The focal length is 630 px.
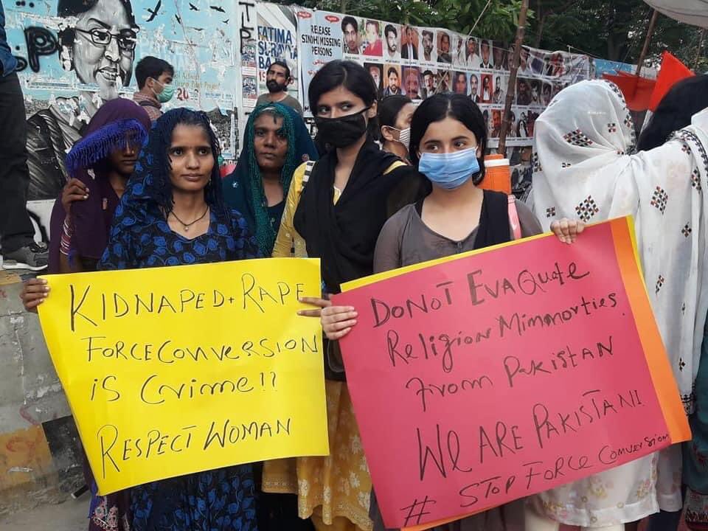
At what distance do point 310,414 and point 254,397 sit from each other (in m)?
0.18

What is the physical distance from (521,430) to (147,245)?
127 cm

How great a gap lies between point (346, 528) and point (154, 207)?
142 centimetres

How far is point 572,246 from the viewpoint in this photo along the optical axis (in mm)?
1733

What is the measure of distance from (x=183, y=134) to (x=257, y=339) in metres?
0.70

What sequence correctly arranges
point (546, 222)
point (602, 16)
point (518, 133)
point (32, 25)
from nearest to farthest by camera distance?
1. point (546, 222)
2. point (32, 25)
3. point (518, 133)
4. point (602, 16)

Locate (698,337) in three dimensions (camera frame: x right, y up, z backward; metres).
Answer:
(1.08, -0.23, -1.98)

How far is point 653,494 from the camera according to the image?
198 centimetres

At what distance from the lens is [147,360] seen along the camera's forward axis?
72.8 inches

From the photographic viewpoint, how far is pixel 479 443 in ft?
5.51

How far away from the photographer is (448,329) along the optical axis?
5.59ft

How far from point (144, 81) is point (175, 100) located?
0.89ft

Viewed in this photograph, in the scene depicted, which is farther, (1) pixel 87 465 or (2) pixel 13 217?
(2) pixel 13 217

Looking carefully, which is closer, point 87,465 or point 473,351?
point 473,351

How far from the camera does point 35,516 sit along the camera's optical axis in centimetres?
308

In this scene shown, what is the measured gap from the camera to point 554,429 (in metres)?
1.70

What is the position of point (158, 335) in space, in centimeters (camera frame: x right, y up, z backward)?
(-58, -21, -186)

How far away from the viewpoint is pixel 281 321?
75.8 inches

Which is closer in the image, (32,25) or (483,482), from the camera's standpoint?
(483,482)

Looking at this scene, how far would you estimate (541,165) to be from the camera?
205 cm

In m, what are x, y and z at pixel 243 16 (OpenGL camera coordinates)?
(-0.88, 1.98, -5.00)

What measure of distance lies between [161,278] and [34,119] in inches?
102

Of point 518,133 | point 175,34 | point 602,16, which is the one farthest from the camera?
point 602,16
